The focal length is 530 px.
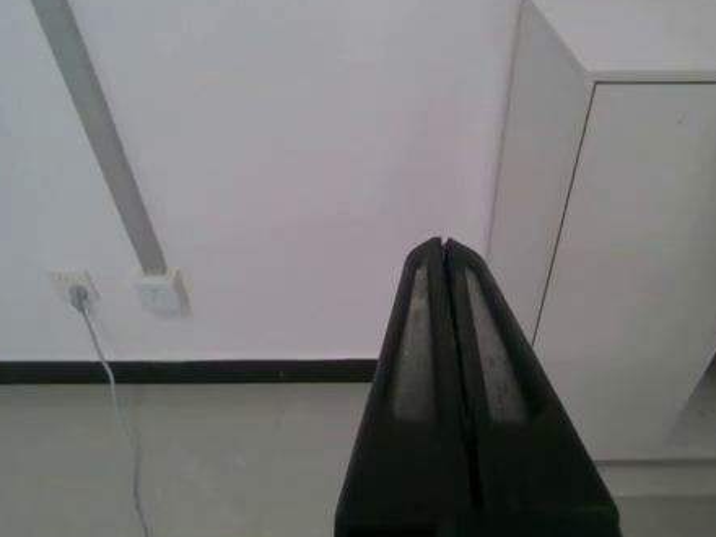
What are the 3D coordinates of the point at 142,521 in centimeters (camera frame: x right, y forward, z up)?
(-34.5, 87.7, -40.7)

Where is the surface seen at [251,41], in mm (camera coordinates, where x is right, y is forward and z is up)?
(-120, 623, 258)

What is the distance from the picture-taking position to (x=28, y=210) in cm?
79.5

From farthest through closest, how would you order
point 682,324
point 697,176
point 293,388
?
point 293,388 > point 682,324 > point 697,176

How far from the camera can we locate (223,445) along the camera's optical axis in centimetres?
95.3

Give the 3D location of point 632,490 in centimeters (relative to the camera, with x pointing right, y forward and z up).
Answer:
(45.7, 84.5, -37.0)

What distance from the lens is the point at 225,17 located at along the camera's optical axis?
1.995ft

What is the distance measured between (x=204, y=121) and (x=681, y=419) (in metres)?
0.824

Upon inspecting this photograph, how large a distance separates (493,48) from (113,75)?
44.9 centimetres

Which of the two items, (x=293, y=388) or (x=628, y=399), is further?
(x=293, y=388)

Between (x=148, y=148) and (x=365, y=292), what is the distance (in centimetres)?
37.6

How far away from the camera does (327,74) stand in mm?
643

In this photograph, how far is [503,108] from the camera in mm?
654

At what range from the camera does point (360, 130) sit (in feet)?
2.255

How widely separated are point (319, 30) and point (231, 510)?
0.732 metres

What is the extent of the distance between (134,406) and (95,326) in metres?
0.171

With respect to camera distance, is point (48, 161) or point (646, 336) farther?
point (48, 161)

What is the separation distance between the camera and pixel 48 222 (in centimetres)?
80.7

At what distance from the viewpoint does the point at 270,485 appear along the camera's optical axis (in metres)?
0.900

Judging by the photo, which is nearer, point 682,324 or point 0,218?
point 682,324

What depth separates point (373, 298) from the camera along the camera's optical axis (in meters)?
0.885

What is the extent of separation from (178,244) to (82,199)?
139mm

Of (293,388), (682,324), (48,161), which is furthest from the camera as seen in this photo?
(293,388)
